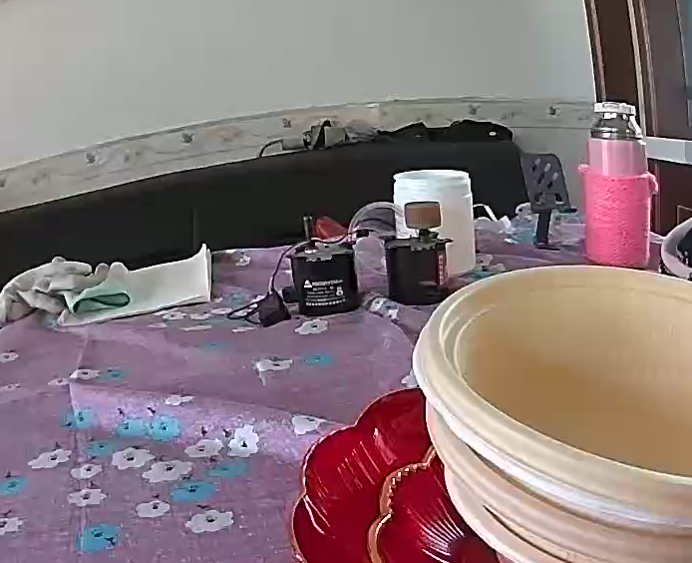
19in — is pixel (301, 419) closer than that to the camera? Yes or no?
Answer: yes
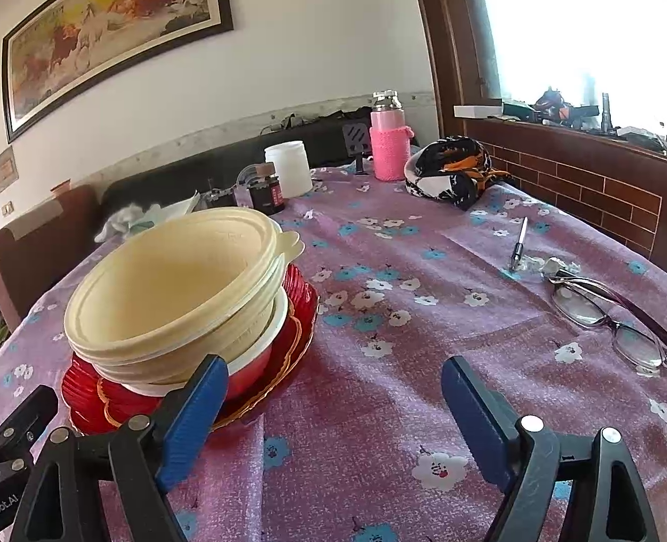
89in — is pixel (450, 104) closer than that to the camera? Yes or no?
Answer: yes
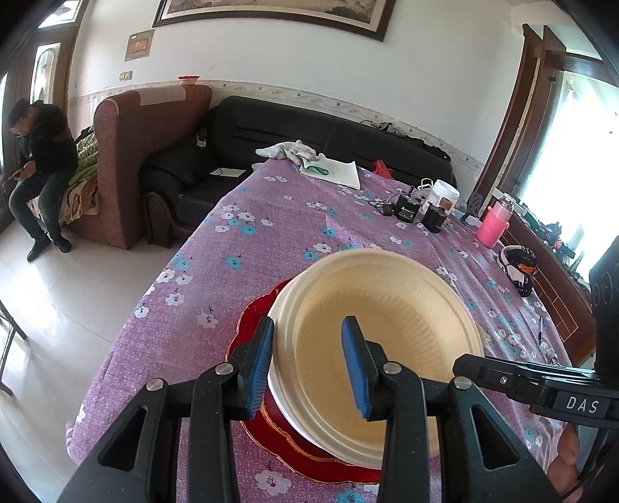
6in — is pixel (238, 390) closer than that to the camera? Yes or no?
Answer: yes
